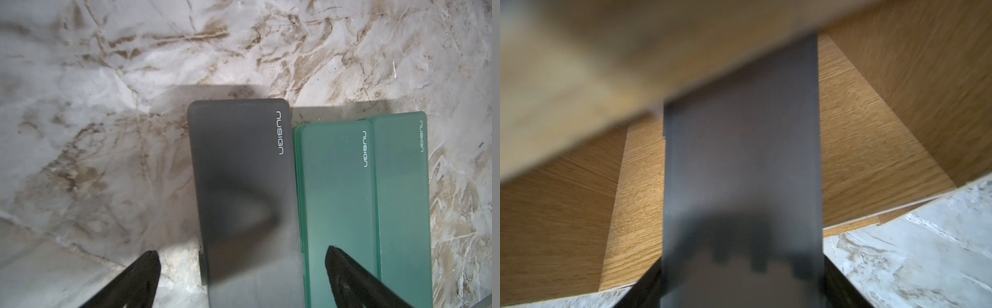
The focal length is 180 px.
- the spot at pixel (861, 67) camera range (cm): 16.1
- the spot at pixel (924, 127) range from camera (cm): 11.5
- farther of the spot at pixel (616, 285) and the spot at pixel (954, 297): spot at pixel (954, 297)
- range delta the spot at pixel (884, 247) minus the spot at pixel (608, 184) (cm): 3.3
- true distance the spot at pixel (954, 297) to the spot at pixel (924, 127) (cm): 23.6
- distance camera to the spot at pixel (613, 183) (cm): 22.0
